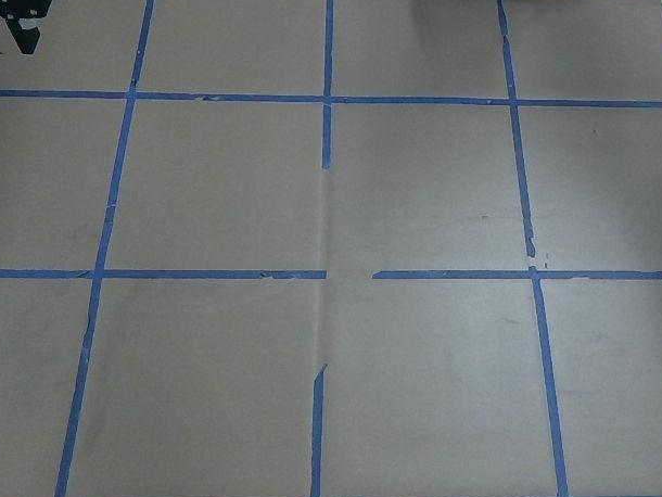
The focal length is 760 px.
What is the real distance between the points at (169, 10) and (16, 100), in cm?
22.9
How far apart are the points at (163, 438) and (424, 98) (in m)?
0.50
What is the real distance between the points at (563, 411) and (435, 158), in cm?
32.6
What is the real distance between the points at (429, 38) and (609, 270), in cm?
38.9
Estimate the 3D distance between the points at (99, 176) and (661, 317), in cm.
67.2
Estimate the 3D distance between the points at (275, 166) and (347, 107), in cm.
12.2
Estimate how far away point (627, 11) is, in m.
1.07
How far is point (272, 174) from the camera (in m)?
0.91
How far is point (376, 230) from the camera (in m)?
0.88
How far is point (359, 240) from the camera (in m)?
0.87
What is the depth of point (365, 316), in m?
0.83
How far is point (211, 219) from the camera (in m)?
0.88
